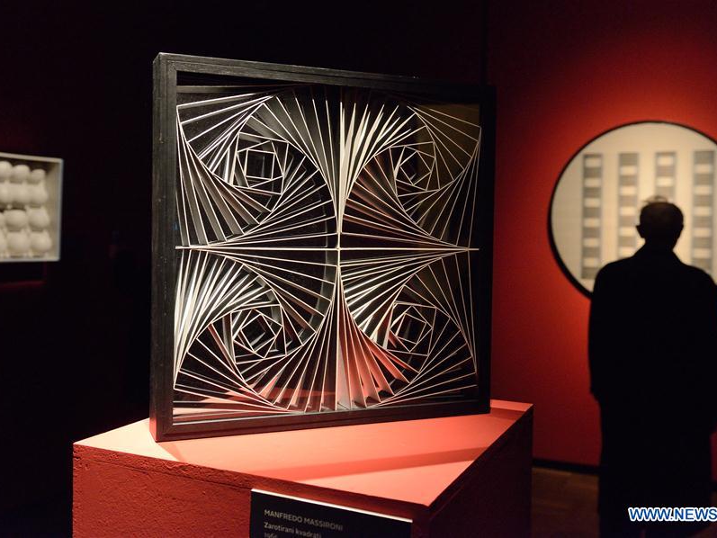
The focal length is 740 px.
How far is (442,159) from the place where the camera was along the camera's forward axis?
170 cm

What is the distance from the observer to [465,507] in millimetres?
1322

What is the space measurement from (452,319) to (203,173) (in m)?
0.65

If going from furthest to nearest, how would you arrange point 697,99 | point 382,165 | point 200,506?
point 697,99
point 382,165
point 200,506

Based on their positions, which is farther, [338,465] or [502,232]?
[502,232]

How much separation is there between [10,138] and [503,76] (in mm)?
2482

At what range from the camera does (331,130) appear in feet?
5.15

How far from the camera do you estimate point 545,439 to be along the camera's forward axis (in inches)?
155

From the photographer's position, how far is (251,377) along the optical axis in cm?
154

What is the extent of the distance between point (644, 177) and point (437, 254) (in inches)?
92.5

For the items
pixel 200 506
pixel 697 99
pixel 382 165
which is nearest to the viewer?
pixel 200 506

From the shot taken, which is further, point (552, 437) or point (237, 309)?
point (552, 437)

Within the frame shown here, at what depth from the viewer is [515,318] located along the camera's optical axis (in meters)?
3.98

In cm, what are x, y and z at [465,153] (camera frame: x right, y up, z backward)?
(25, 27, -170)

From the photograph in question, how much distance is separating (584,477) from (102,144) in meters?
3.03

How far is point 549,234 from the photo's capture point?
3878 millimetres

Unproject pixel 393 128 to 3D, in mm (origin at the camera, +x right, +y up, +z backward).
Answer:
(78, 312, -1637)

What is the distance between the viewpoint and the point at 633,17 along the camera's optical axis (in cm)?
368

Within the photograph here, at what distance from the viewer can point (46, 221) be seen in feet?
11.4

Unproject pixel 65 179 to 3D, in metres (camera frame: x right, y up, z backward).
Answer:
(-1.44, 0.44, -3.63)

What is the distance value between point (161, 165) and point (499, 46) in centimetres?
299

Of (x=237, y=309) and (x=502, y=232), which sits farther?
(x=502, y=232)

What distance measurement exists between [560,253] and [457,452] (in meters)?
2.62
